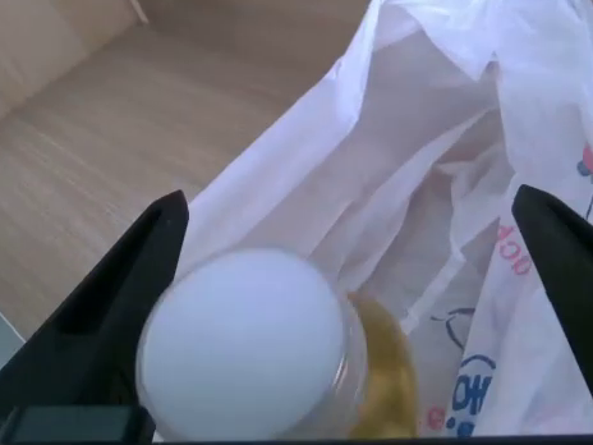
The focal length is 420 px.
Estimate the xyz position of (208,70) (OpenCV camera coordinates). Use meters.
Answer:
(-0.092, -0.160, 0.444)

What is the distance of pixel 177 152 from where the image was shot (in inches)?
14.74

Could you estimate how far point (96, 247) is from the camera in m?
0.325

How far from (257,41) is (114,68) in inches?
6.76

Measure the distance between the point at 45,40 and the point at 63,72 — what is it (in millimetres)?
38

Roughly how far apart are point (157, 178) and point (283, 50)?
0.637 feet

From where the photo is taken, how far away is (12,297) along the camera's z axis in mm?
308

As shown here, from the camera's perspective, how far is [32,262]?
1.070 feet

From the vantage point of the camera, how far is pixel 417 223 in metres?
0.279

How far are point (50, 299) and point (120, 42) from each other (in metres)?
0.359

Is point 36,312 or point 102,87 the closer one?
point 36,312

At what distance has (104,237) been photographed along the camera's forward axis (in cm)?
32.9

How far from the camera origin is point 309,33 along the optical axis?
447 mm

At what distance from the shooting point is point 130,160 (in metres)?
0.381

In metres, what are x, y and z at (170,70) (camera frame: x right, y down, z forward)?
(-0.136, -0.165, 0.459)

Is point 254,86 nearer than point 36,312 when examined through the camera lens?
No

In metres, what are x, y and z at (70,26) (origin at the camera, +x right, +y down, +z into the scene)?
(-0.252, -0.220, 0.476)

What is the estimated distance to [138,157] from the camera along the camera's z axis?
381mm

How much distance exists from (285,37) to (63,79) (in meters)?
0.268

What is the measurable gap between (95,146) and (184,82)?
0.111 meters
